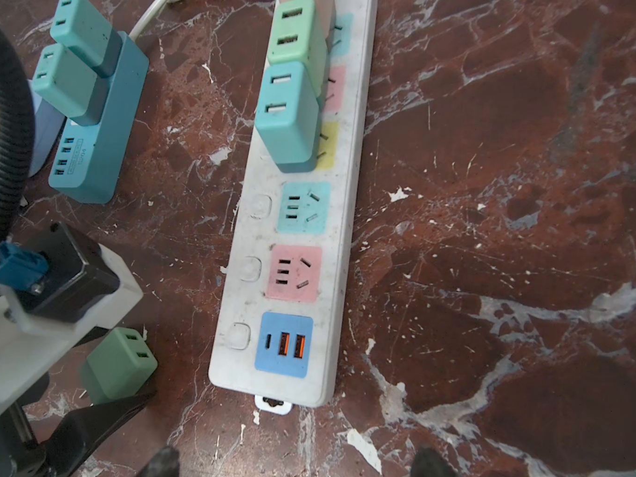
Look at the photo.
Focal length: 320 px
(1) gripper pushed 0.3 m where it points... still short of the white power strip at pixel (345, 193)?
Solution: no
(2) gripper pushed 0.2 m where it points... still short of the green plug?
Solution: no
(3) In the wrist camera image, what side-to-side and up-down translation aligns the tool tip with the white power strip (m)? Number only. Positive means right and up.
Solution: (0.038, 0.043)
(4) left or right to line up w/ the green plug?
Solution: left
